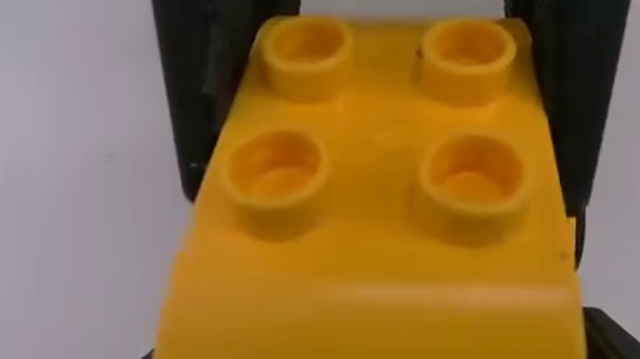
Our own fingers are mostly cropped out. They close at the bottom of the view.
What offset, measured in the gripper's frame, separates the fingertips from the yellow studded block at (374, 319)?
Answer:
0.2 centimeters left; 4.0 centimeters up; 3.5 centimeters back
